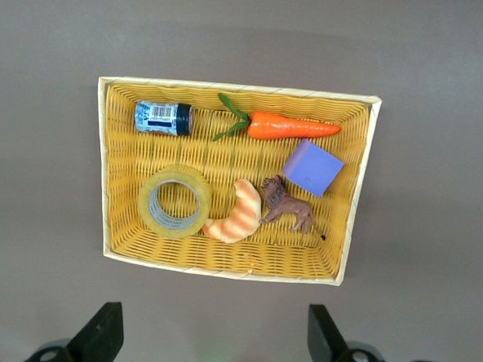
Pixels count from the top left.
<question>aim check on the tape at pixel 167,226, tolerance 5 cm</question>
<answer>No</answer>
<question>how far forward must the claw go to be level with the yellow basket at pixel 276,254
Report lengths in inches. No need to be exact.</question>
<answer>14 in</answer>
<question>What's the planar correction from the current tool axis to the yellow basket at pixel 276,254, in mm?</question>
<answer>77 mm to the right, 81 mm down</answer>
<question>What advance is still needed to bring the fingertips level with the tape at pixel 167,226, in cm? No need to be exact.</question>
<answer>34 cm</answer>
